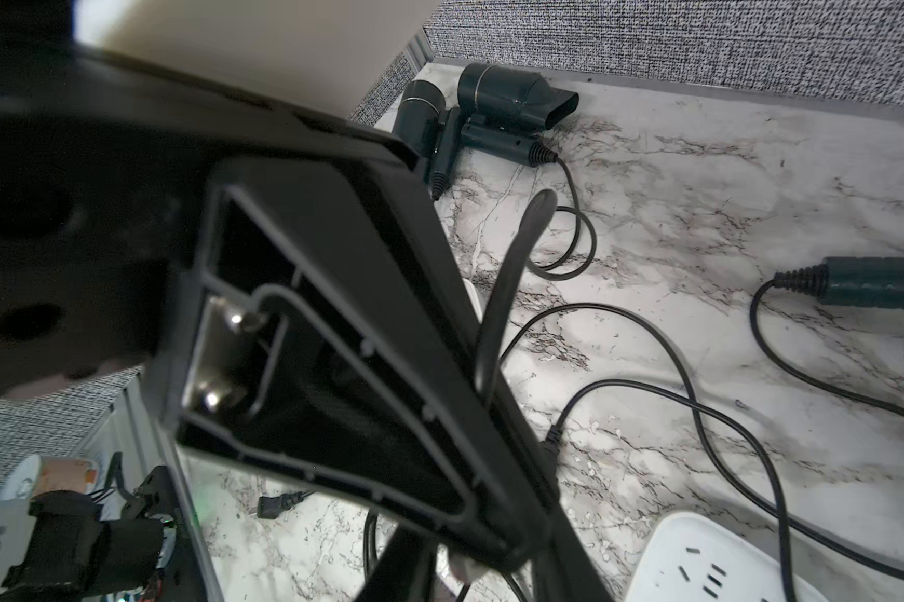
**Question:** If this photo were rotated 180 degrees, which side of the black plug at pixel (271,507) would the white power strip be on: left or right?
**Answer:** left

**Question:** Should the operator aim the camera further right or left to frame the black plug in the middle?
**Answer:** left

